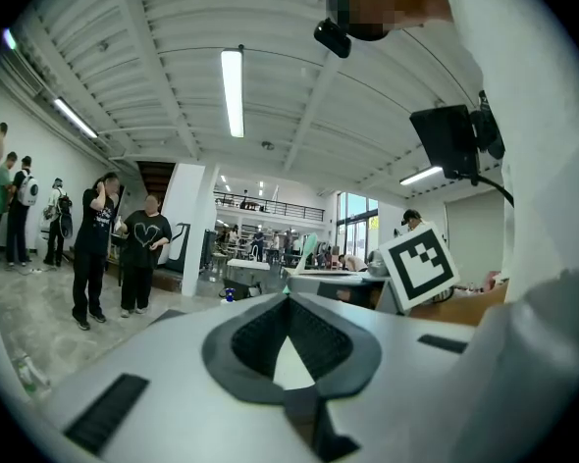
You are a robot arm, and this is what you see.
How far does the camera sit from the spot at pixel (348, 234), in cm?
376.4 cm.

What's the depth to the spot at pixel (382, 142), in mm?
1647 mm.

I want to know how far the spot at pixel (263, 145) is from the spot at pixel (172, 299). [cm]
278.3 cm.

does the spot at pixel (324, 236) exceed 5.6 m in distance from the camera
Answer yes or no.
No.

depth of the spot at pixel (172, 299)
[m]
1.752 m.

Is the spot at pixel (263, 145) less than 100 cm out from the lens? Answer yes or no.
No.

